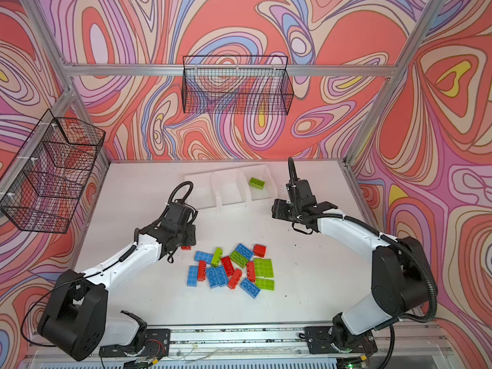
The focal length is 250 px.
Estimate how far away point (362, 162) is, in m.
1.18
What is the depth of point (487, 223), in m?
0.63
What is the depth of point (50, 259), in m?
0.86
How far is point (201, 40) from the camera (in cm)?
87.4
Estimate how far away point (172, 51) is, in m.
0.90
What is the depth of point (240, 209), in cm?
102.4
